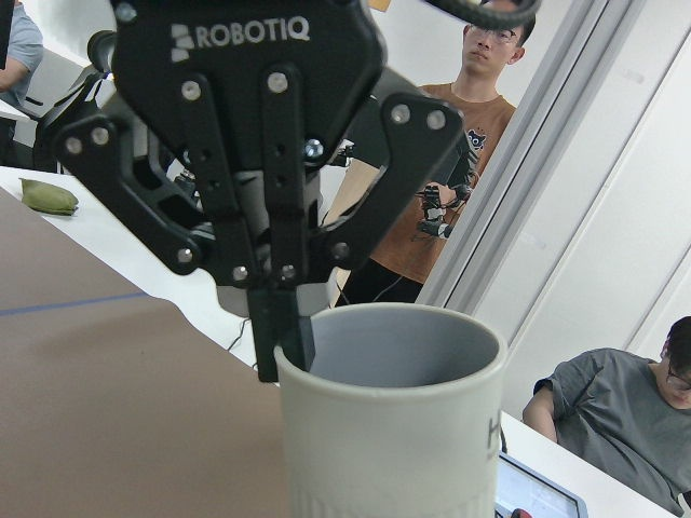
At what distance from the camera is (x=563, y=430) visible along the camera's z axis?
4.722 ft

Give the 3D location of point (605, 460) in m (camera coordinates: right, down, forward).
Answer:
(0.678, 0.533, 1.307)

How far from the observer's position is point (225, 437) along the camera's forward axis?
51.6cm

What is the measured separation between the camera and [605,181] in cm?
217.2

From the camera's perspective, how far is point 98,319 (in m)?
0.62

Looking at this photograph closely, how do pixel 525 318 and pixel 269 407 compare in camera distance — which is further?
pixel 525 318

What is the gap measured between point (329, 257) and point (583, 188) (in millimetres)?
2325

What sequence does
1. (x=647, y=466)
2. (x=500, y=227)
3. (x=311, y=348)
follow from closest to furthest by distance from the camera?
(x=311, y=348) → (x=500, y=227) → (x=647, y=466)

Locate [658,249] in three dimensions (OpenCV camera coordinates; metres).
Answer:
(1.325, -0.032, 2.122)

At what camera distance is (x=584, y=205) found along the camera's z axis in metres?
2.21

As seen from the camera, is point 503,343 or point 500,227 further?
point 500,227

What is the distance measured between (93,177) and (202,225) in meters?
0.04

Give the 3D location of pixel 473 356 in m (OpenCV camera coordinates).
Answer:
(0.047, 0.037, 0.186)

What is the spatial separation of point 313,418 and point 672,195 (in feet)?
7.90

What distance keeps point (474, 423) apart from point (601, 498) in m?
1.08

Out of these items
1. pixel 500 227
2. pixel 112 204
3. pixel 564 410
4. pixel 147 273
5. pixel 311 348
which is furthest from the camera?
pixel 564 410

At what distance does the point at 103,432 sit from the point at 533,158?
484mm

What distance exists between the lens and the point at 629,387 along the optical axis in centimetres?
140.8

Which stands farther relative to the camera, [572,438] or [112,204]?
[572,438]

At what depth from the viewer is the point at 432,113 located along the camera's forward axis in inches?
5.38

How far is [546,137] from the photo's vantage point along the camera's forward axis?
0.49m

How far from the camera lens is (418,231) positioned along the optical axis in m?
1.56

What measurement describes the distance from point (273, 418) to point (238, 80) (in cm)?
50.8
